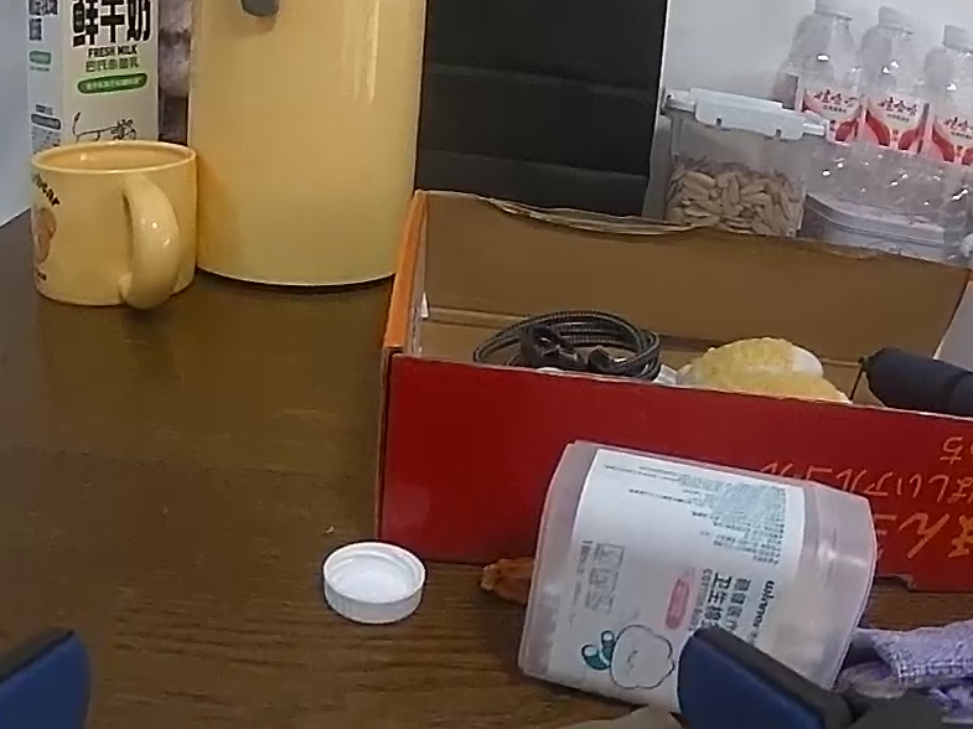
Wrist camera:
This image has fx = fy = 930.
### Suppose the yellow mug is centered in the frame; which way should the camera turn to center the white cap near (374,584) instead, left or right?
Right.

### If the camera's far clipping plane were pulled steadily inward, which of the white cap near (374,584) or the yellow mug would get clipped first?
The yellow mug.

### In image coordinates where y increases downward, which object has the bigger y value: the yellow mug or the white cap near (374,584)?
The white cap.

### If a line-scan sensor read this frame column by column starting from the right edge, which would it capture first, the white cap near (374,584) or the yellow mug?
The white cap.

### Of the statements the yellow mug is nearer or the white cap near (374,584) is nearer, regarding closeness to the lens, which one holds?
The white cap is nearer.

